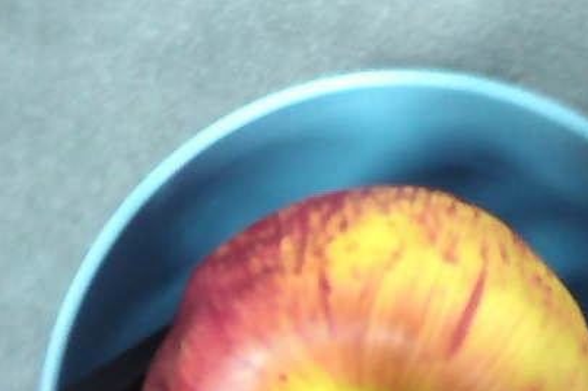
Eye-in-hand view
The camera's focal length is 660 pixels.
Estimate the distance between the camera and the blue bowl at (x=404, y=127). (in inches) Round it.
5 in.
